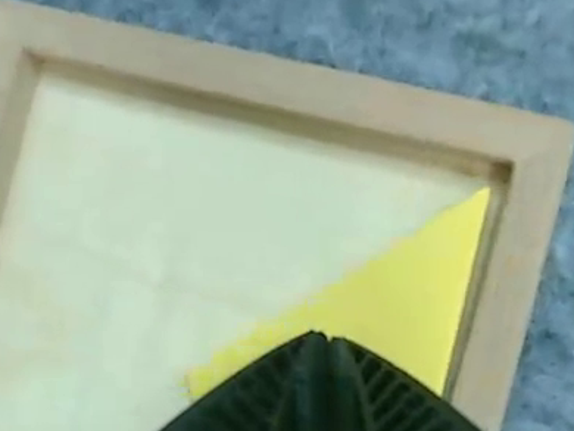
### In this photo, does the tray seen at (268, 88) lie less than 9 cm from the point the shot was taken from? Reply YES or NO.
NO.

### Estimate depth: the yellow triangle seen at (406, 294). Round it.
12 cm.

### Please tell me the depth of the surface at (464, 353) as seen from the camera. Round it.
12 cm.

### Now determine: the surface at (69, 258) or the surface at (483, 378), which is farther from the camera?
The surface at (69, 258).

### Work out how far the surface at (317, 324) is from the camera's viewpoint. Round it.
12 cm.

